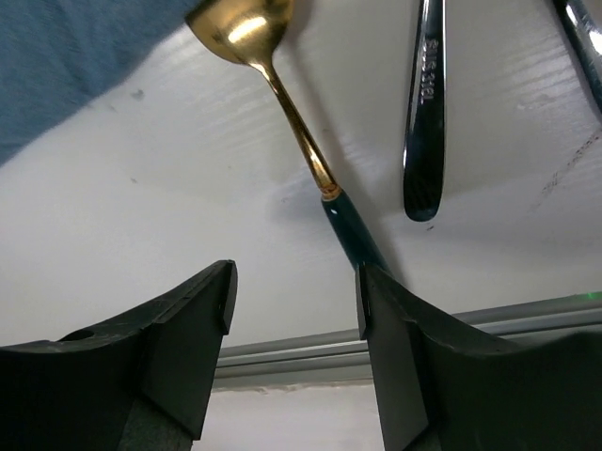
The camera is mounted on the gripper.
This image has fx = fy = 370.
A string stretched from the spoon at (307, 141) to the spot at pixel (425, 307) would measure 72 millimeters.
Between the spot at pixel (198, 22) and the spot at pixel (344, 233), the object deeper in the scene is the spot at pixel (344, 233).
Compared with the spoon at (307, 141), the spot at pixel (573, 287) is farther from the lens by 29 millimeters.
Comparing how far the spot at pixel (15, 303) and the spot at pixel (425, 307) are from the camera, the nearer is the spot at pixel (425, 307).
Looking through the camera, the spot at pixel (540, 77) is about 113 millimeters away.
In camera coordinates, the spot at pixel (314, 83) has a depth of 129 millimeters.
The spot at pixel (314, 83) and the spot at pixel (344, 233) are 61 millimeters apart.
